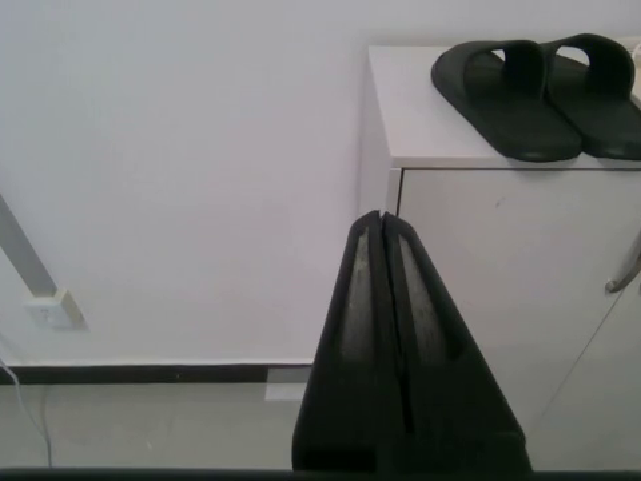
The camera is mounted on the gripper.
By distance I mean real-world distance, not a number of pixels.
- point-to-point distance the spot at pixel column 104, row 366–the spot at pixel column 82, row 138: 60.6 centimetres
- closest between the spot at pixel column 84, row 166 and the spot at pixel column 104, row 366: The spot at pixel column 84, row 166
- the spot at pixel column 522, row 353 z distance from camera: 55.7 centimetres
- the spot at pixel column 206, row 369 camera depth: 107.0 centimetres
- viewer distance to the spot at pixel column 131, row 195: 75.6 centimetres
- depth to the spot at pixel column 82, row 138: 68.9 centimetres
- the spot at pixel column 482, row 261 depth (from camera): 44.1 centimetres
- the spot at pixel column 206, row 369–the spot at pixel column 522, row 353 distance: 76.5 centimetres
